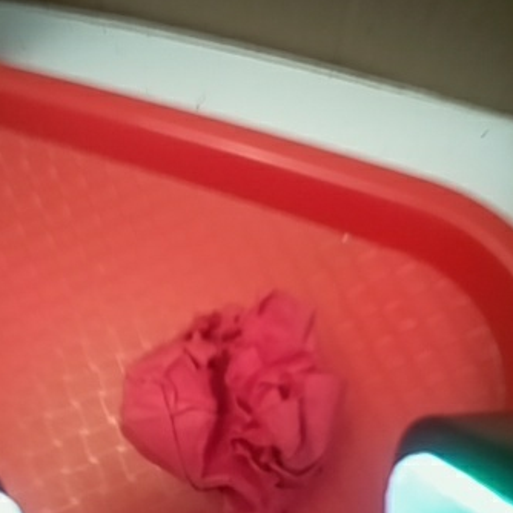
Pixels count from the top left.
**Question:** How much jaw opening does the red paper located at (237, 406) require in cm? Just the number.
**Answer:** 4.2

